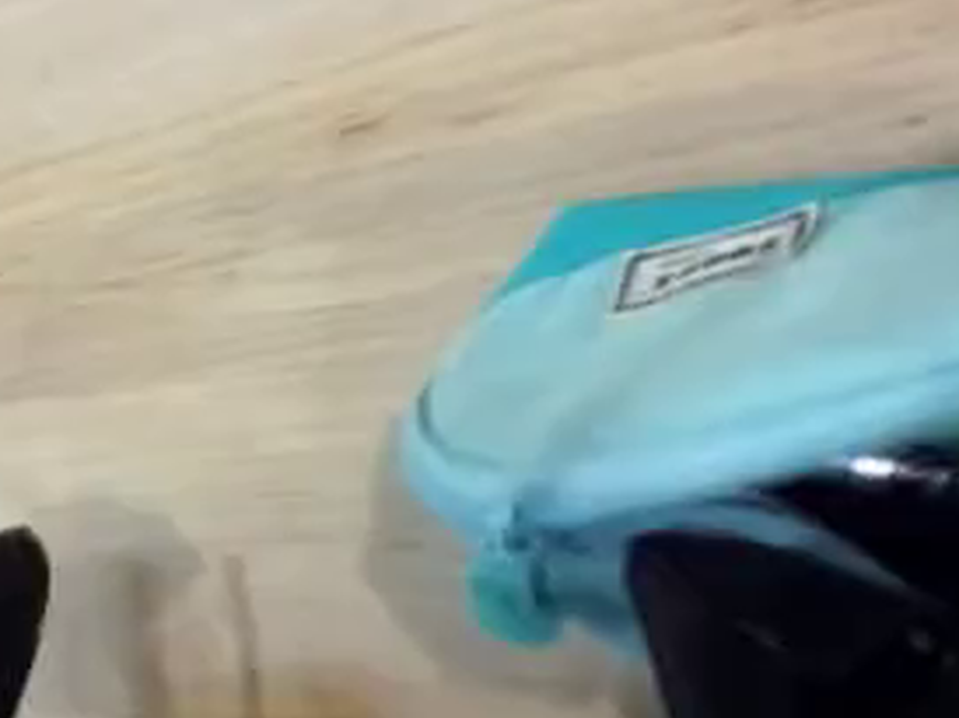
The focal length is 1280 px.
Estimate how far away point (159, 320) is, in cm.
33.6
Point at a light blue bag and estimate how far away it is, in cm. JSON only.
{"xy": [726, 334], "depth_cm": 21.2}
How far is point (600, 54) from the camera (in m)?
0.268
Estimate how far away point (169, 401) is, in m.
0.337
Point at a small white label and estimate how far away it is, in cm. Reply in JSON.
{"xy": [698, 260], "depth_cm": 22.6}
